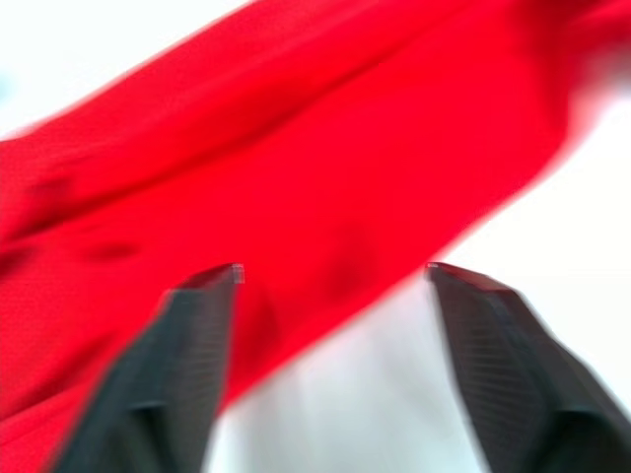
lens-to-surface at (356, 63) distance: 6.4 inches.
range the surface at (356, 63) to the surface at (525, 174): 3.2 inches.
the surface at (318, 111) camera distance: 6.4 inches.
